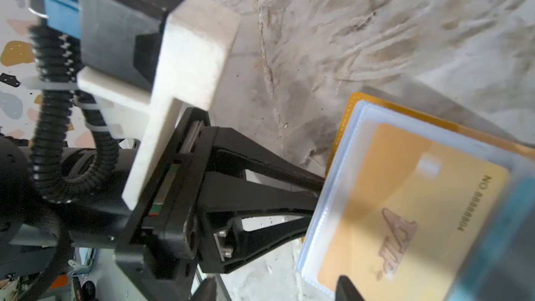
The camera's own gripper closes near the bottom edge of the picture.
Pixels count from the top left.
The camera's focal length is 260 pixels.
How far are the tips of the gripper jaws from the gold VIP card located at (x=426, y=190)?
A) 4.8 centimeters
B) 2.9 centimeters
C) 1.8 centimeters
D) 7.8 centimeters
=> D)
